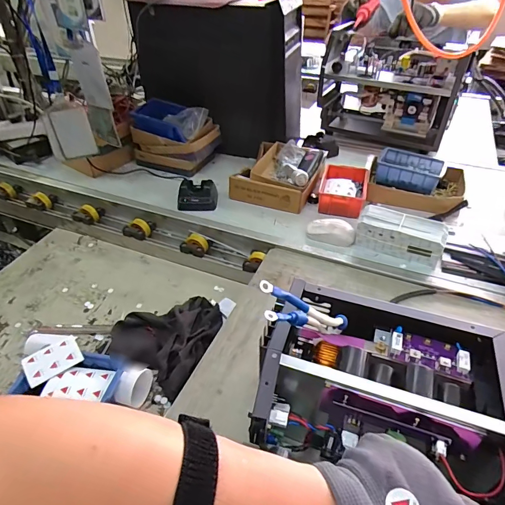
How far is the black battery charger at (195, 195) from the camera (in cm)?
85.0
